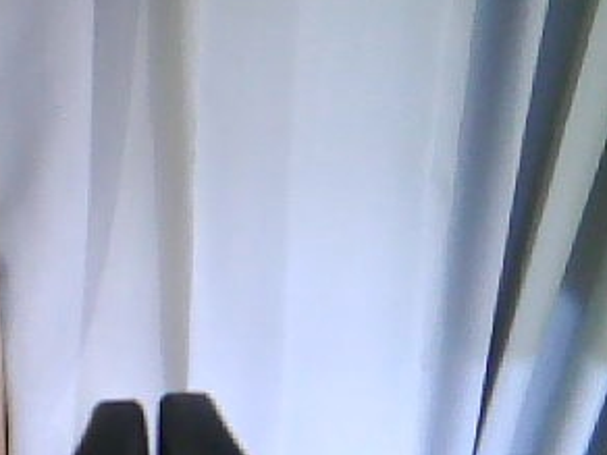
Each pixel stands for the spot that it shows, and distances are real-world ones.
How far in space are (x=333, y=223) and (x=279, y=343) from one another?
12.8 centimetres

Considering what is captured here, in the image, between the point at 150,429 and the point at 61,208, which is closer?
the point at 150,429

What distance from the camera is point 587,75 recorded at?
97.6 cm

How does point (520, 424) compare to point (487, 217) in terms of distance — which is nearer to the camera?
point (487, 217)

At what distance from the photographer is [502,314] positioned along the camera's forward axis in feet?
3.665

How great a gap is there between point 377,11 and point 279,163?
14.9 centimetres

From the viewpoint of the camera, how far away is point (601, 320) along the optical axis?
44.56 inches

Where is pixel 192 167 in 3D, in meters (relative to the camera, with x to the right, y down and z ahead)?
(-0.088, -0.048, 0.822)

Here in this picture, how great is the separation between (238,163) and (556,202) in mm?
347

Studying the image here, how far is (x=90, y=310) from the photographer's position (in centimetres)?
93.3

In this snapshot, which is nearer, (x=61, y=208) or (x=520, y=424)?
(x=61, y=208)

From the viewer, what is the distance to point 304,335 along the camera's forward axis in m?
0.954

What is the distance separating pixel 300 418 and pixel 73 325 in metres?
0.231

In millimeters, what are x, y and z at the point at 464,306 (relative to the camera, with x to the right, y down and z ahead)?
(160, 80, 1082)

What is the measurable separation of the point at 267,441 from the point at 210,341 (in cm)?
14.3

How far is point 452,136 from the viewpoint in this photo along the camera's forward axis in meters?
0.886

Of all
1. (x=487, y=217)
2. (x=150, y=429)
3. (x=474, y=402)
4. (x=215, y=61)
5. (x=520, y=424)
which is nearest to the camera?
(x=150, y=429)

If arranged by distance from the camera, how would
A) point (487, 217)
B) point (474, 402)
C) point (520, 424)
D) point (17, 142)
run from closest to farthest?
point (17, 142) → point (487, 217) → point (474, 402) → point (520, 424)

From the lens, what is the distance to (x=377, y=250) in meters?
0.925

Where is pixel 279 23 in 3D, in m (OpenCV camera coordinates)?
(-0.019, -0.165, 0.839)

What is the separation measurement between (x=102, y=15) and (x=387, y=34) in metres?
0.235

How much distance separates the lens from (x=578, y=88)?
980 mm

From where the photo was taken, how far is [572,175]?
103.0 cm
